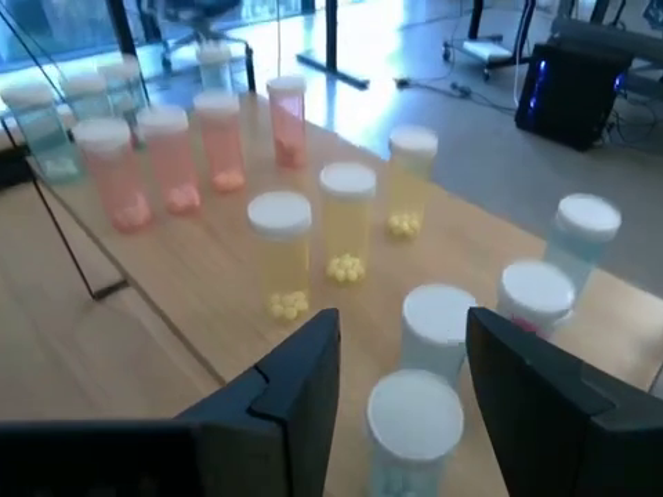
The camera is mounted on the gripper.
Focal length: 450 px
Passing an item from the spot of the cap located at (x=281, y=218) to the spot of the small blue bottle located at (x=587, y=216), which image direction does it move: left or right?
right
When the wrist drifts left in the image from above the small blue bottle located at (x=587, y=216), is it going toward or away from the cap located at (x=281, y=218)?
toward
